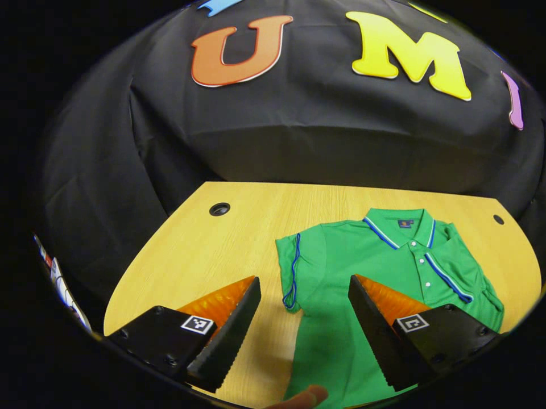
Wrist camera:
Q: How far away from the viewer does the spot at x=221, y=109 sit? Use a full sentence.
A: The spot at x=221, y=109 appears at a camera distance of 39.3cm.
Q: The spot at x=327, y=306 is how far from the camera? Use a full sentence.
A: In camera coordinates, the spot at x=327, y=306 has a depth of 19.1cm.
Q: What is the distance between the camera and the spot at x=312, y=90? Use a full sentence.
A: The camera sees the spot at x=312, y=90 at a depth of 33.0cm.
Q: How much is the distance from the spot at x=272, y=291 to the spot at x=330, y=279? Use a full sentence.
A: Taking depth into account, the spot at x=272, y=291 and the spot at x=330, y=279 are 8.4cm apart.
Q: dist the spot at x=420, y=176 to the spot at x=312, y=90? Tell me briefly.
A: Straight-line distance, the spot at x=420, y=176 to the spot at x=312, y=90: 37.7cm.
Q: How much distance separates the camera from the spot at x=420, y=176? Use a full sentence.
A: From where the picture was taken, the spot at x=420, y=176 is about 36.3cm away.
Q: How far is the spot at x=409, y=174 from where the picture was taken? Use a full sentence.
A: From the lens, the spot at x=409, y=174 is about 37.2cm away.
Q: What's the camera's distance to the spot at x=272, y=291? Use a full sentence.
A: The camera is separated from the spot at x=272, y=291 by 22.9cm.
